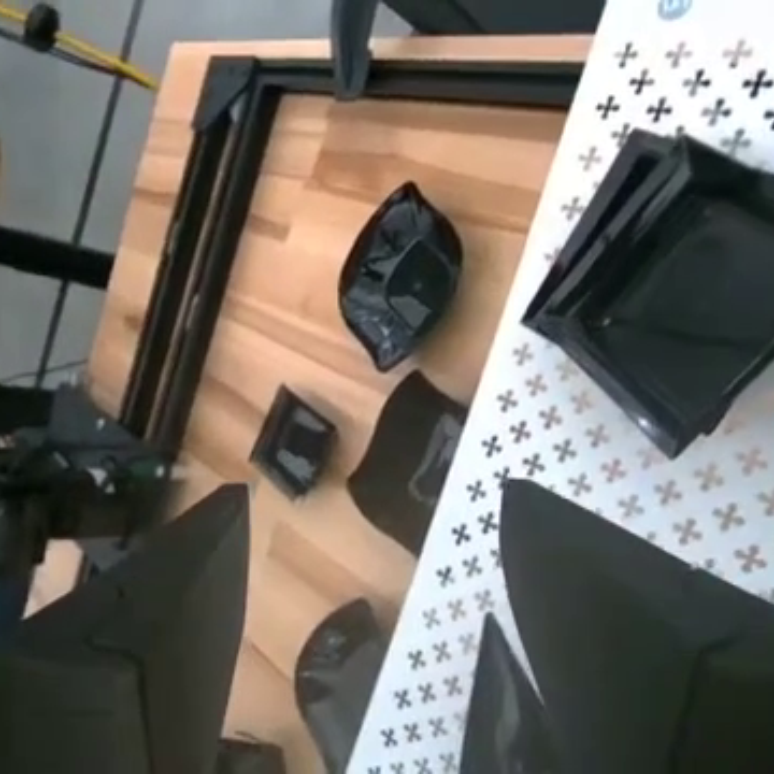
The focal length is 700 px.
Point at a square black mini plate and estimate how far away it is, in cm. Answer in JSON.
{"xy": [293, 443], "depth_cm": 47.0}
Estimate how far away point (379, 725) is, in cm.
25.5
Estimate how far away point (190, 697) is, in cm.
7.3
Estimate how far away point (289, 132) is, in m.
0.52
